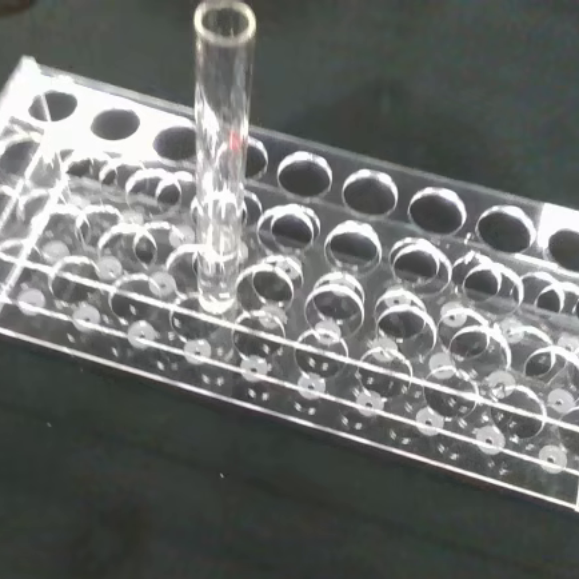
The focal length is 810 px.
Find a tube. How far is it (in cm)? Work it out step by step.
Pixel: (220, 159)
Edge pixels: (196, 155), (246, 155)
Size in pixels = 246 - 196 = 50 px
Real size ~ 1.5 cm
Distance from the camera = focal length * real size / size in pixels = 810 * 1.5 / 50 = 24.3 cm
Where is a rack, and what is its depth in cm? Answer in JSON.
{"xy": [295, 334], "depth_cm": 27.9}
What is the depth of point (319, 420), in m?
0.319
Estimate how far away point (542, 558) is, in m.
0.301
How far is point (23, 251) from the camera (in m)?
0.302
